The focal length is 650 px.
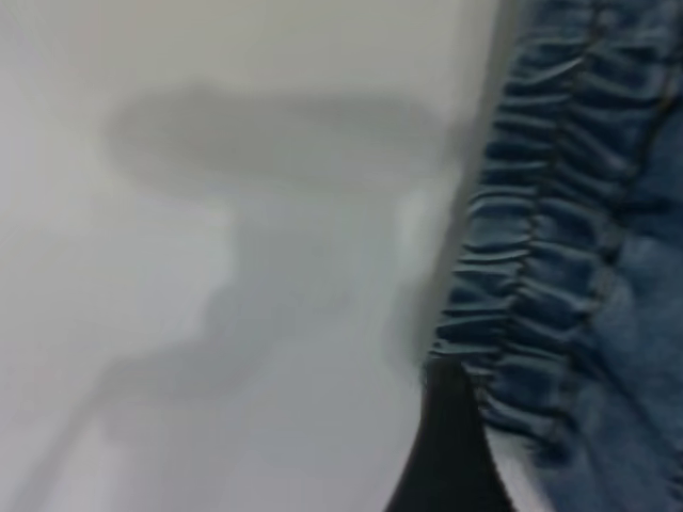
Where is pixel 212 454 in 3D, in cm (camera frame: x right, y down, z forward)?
(-4.5, 6.3, 21.7)

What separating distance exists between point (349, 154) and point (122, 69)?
0.071 meters

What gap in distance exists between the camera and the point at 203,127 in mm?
197

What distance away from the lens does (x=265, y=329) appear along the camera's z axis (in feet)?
0.702

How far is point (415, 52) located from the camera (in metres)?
0.204

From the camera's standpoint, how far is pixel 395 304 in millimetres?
217

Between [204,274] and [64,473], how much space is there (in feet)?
0.253

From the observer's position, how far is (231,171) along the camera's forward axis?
20.1 centimetres

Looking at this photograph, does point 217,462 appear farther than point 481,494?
Yes

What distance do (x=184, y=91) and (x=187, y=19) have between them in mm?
20

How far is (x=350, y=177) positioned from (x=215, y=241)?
0.047 meters

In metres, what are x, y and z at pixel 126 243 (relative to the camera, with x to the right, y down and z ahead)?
(-0.068, -0.006, 0.202)

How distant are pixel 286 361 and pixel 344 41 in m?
0.104

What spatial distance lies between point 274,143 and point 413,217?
0.164 feet

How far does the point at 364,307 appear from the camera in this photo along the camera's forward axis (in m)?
0.218

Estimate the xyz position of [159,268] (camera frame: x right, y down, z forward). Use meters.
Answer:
(-0.059, 0.001, 0.205)

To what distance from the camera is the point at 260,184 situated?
0.203 m

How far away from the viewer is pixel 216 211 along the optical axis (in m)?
0.204

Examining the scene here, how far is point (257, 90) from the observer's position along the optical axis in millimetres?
198

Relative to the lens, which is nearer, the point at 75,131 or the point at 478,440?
the point at 478,440
